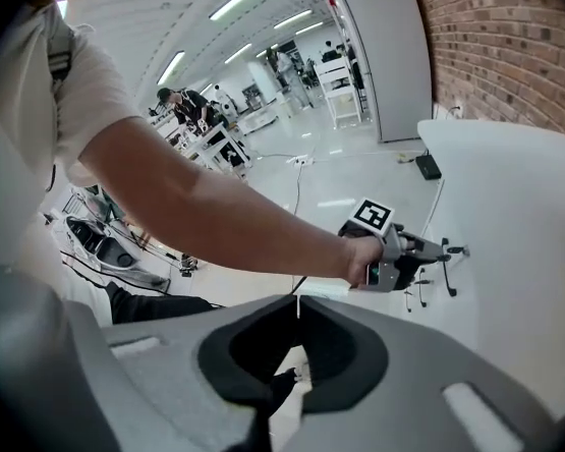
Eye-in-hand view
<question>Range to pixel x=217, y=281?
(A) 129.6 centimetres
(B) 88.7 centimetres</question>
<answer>(A)</answer>
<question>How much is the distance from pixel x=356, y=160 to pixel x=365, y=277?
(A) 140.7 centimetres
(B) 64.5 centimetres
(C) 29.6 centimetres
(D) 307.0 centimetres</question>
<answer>(A)</answer>
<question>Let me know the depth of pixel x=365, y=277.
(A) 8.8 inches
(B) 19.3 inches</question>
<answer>(A)</answer>
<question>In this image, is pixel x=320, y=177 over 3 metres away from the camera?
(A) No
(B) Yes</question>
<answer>(A)</answer>
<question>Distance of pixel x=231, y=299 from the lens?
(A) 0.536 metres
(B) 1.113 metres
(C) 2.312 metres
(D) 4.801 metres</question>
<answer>(B)</answer>
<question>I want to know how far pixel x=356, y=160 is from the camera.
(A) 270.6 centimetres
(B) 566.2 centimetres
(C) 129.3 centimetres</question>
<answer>(C)</answer>
